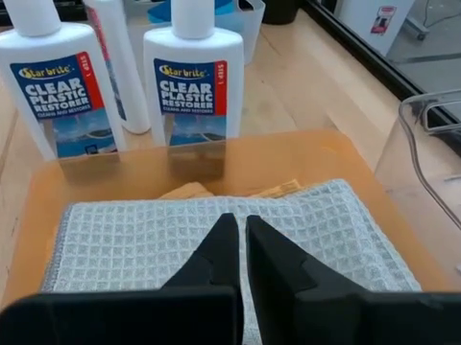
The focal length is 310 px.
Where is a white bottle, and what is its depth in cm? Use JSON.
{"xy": [45, 53], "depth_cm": 19.6}
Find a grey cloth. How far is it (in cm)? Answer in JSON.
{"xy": [127, 242], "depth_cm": 18.3}
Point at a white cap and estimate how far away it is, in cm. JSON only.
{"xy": [43, 23], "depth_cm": 18.8}
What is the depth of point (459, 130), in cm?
34.9
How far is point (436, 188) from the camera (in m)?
0.314
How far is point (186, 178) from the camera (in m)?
0.277
